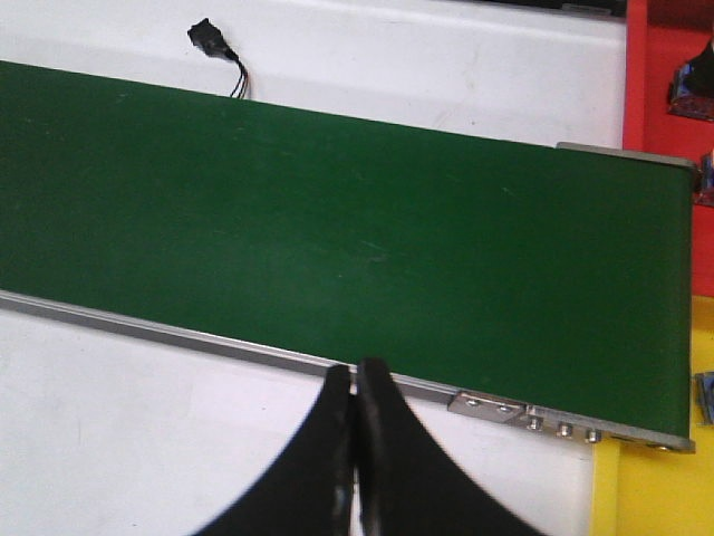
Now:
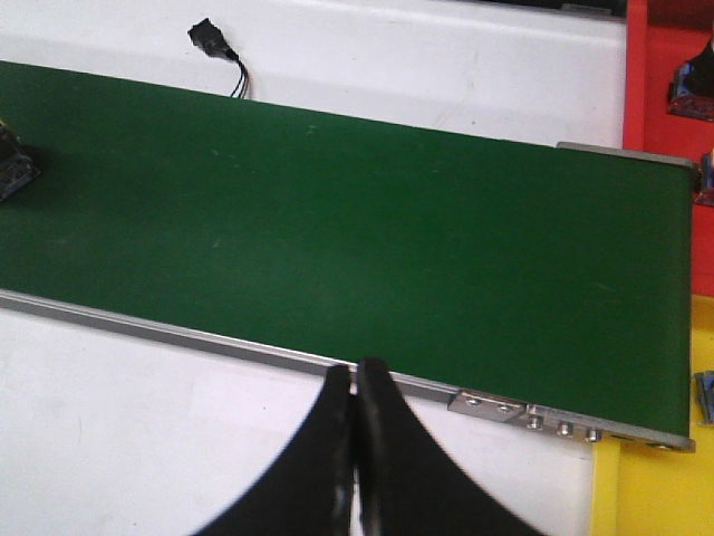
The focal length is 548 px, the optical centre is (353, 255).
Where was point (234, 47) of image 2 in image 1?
[234, 47]
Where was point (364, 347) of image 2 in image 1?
[362, 348]
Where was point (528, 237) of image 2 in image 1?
[527, 237]
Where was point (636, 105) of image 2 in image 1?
[636, 105]
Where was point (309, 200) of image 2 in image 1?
[308, 200]
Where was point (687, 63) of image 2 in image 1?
[687, 63]
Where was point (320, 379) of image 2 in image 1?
[320, 379]
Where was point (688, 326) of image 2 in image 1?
[688, 327]
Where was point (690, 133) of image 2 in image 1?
[690, 133]
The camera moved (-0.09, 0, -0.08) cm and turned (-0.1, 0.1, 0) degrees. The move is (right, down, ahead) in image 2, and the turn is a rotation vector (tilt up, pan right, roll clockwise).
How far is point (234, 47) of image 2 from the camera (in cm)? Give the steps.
Same point in image 1: (234, 47)
Lens distortion: small
Corrected for the turn = (234, 47) rotated by (0.1, -0.1, 0) degrees = (233, 46)
Disparity in x = 233 − 234 = -1 px, too small to triangulate
Estimated depth ≈ 45.4 cm
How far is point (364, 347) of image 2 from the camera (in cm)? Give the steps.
Same point in image 1: (362, 348)
Lens distortion: small
Corrected for the turn = (362, 348) rotated by (0.1, -0.1, 0) degrees = (361, 347)
Disparity in x = 361 − 364 = -3 px, too small to triangulate
Estimated depth ≈ 28.8 cm
